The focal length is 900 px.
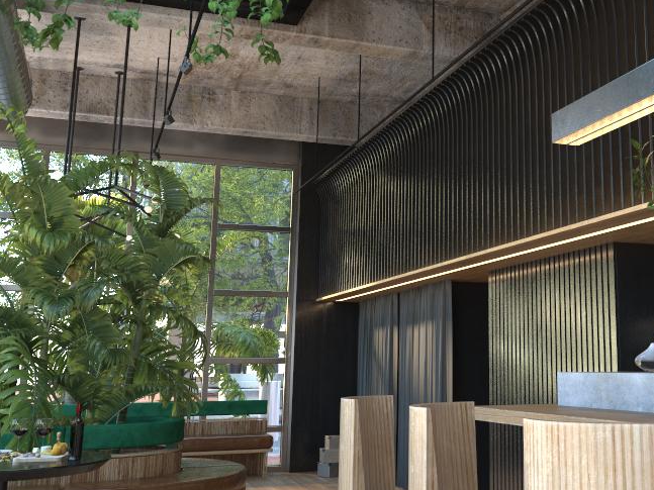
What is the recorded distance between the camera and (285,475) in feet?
35.8

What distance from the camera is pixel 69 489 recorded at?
20.7 ft

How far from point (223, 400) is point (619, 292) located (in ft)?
21.7

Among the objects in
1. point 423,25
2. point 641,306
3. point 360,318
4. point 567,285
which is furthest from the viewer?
point 360,318

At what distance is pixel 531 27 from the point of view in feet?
19.2

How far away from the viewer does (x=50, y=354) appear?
783 cm

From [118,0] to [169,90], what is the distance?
3.44 metres

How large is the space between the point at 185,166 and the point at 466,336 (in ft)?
15.2

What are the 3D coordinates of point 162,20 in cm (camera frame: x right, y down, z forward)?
(-132, -182, 747)

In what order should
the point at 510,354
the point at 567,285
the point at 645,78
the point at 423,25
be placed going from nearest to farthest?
the point at 645,78, the point at 567,285, the point at 510,354, the point at 423,25

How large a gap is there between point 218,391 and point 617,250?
21.8 feet

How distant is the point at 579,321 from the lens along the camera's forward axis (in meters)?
6.11

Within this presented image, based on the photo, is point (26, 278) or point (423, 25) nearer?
point (26, 278)

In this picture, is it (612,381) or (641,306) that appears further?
(641,306)

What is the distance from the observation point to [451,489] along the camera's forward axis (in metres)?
2.90

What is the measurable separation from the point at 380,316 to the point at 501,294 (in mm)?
3203

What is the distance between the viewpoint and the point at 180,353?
26.7 feet

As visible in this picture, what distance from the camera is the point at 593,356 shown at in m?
5.93

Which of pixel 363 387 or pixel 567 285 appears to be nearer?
pixel 567 285

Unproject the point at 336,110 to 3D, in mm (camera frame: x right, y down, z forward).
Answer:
(105, -1662, 11174)

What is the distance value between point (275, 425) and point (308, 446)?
0.49 meters

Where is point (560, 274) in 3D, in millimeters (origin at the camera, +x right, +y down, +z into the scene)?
(1690, 225, 6414)

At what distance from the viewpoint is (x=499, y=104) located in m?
6.38
